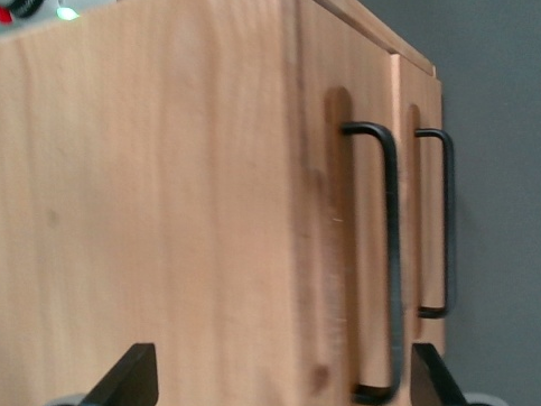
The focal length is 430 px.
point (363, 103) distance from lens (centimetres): 27
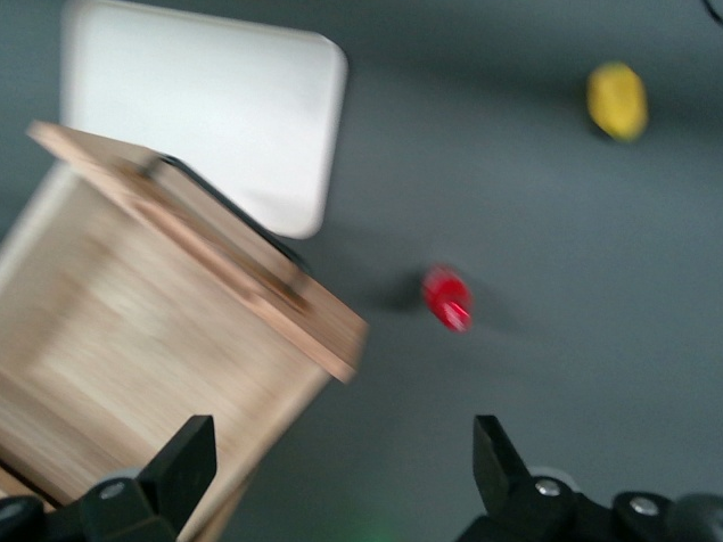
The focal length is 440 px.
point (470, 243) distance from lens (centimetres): 62
